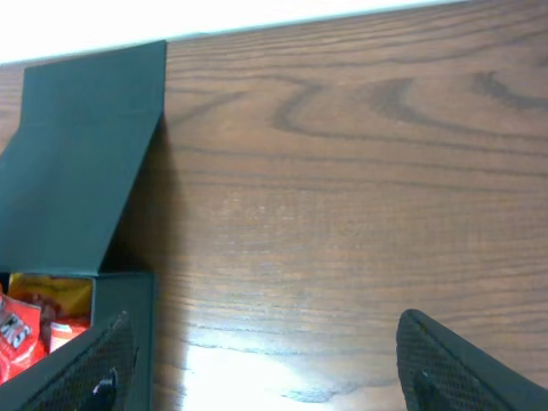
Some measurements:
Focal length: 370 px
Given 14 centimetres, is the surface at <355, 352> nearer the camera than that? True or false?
false
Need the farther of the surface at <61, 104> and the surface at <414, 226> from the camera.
surface at <61, 104>
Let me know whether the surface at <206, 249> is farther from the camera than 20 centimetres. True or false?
true
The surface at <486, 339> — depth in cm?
27.8
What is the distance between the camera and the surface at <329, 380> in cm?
30.4
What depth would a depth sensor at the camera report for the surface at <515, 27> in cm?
29.7
